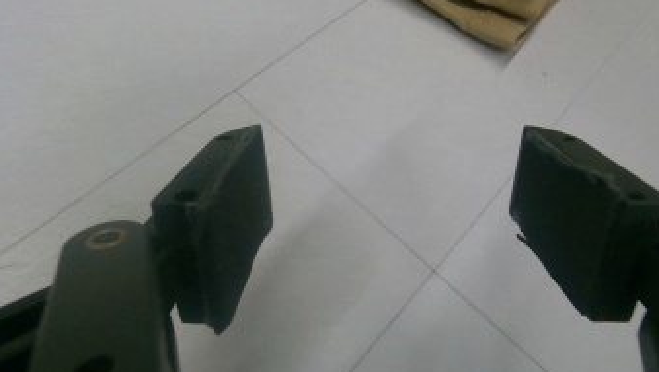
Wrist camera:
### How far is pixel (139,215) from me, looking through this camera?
0.132 metres

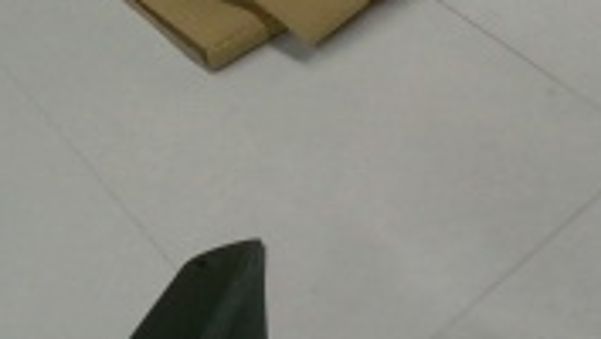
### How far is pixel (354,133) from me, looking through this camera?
0.169 metres

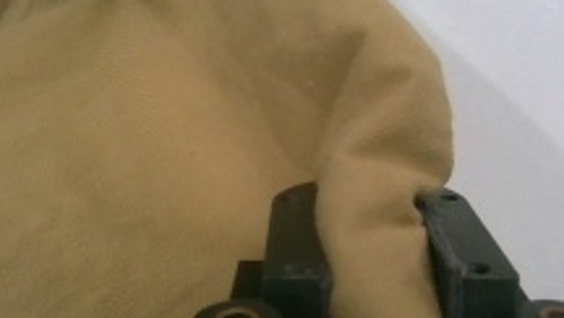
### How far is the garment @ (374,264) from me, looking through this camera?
0.079 metres

